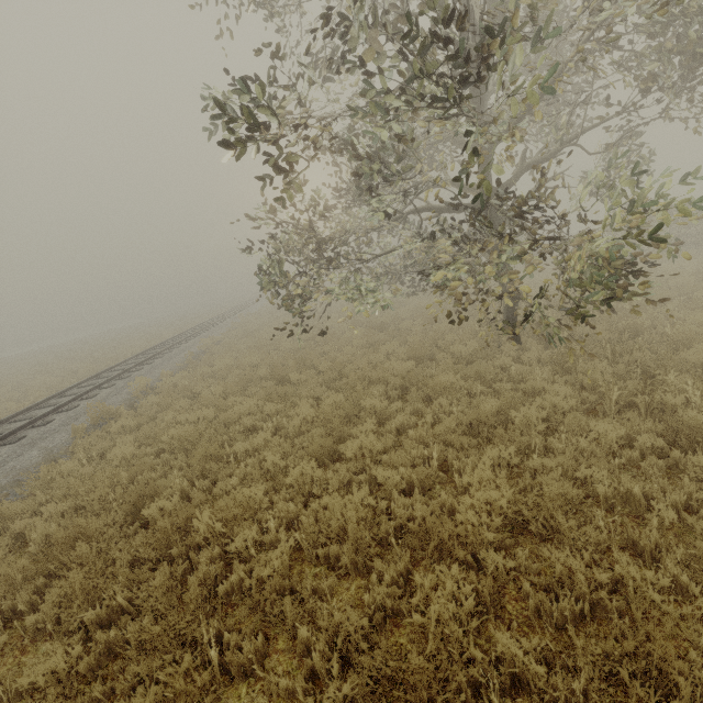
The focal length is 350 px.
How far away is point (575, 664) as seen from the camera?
2752mm

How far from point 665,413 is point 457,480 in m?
4.11

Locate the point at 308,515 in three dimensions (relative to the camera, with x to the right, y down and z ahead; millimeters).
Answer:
(-616, 2330, 4988)

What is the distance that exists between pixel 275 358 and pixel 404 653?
437 inches

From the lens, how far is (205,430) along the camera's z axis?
885cm

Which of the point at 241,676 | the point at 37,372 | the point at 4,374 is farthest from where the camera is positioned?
the point at 4,374

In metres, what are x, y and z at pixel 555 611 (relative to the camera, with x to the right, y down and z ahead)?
(1.89, 2.41, 3.26)

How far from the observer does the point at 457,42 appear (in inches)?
282

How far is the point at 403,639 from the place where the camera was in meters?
3.48

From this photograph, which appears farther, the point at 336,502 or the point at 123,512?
the point at 123,512

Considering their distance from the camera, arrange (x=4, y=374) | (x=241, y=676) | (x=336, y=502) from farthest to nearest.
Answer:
(x=4, y=374), (x=336, y=502), (x=241, y=676)

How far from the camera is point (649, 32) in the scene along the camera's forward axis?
251 inches

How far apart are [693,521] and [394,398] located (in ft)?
18.7

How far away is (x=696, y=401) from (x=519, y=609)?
15.2 ft

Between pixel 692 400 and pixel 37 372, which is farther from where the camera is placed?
pixel 37 372

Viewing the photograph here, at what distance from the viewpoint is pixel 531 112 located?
28.2 feet

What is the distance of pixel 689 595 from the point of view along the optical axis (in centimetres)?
330

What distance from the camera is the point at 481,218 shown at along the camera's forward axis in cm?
564

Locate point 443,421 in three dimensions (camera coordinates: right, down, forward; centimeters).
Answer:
(177, 134, 677)

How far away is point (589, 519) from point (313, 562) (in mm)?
3468

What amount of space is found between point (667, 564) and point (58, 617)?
6956 mm

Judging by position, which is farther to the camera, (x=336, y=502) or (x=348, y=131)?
(x=348, y=131)

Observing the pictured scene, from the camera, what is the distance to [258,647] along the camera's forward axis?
11.4 feet
